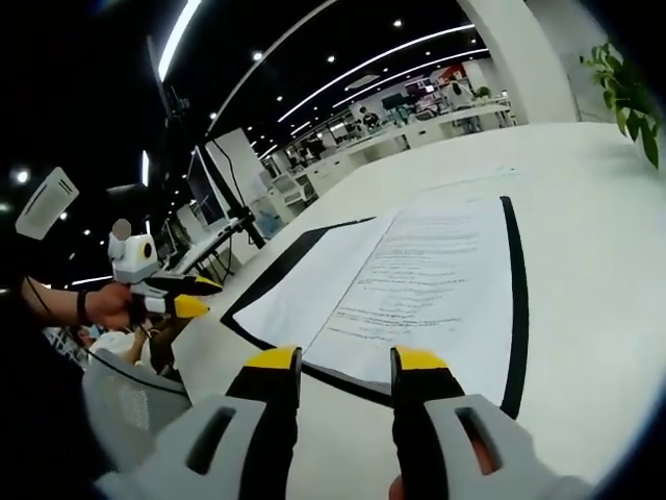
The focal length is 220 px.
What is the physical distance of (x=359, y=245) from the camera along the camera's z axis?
0.361 meters

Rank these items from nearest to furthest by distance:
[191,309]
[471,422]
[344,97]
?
[471,422]
[191,309]
[344,97]

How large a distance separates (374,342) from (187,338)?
469mm

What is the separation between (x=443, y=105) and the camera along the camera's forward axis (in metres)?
3.506

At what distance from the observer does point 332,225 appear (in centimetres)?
52.9

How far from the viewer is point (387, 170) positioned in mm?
769

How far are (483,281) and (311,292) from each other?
22.5 centimetres

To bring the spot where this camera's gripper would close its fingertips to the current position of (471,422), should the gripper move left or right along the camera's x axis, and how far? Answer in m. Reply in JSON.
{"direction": "right", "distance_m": 0.035}

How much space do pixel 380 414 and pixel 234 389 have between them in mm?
123

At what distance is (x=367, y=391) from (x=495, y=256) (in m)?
0.178

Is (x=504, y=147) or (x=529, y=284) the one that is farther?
(x=504, y=147)

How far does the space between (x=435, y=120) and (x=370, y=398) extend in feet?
9.228

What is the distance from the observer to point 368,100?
189.64 inches

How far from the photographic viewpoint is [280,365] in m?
0.082

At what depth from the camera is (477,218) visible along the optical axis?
257 mm

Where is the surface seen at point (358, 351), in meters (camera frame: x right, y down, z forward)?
(0.015, 0.085, 0.181)

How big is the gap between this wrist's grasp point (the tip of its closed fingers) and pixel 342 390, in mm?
70

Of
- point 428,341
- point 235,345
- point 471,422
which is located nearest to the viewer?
point 471,422

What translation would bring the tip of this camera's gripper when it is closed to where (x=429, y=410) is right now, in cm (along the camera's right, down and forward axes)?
(2.4, -1.2, -7.2)

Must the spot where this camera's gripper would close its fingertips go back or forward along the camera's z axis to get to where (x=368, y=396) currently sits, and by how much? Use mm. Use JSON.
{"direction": "forward", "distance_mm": 26}

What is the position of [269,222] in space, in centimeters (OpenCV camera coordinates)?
(-137.9, -62.8, 403.6)

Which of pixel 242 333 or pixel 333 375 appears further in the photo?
pixel 242 333

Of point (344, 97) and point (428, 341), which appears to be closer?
point (428, 341)

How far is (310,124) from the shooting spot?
5158 millimetres

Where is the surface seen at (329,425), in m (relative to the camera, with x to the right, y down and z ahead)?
(-0.010, 0.139, 0.140)

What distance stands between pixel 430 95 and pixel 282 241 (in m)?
5.053

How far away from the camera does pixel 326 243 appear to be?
44.7 cm
